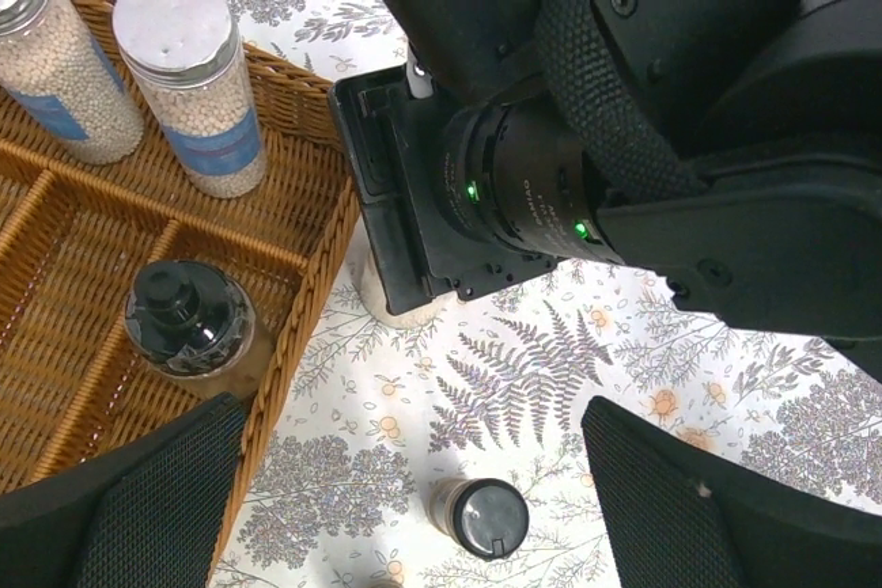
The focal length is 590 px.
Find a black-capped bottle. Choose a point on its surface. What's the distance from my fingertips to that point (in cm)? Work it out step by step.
Where the fingertips would meet: at (414, 406), depth ~ 14.9 cm
Black-capped bottle: at (197, 333), depth ~ 28.5 cm
Forward = object depth - fingertip depth = 28.5 - 14.9 = 13.6 cm
Right of the fingertips ~ -10.8 cm
Down from the fingertips ~ -1.8 cm
Distance = sqrt(forward**2 + right**2 + down**2) = sqrt(13.6**2 + (-10.8)**2 + (-1.8)**2) = 17.5 cm
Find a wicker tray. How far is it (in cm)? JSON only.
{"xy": [2, 236], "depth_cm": 34.4}
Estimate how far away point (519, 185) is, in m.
0.170
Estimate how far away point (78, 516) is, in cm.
7.7
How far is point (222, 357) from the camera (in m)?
0.300
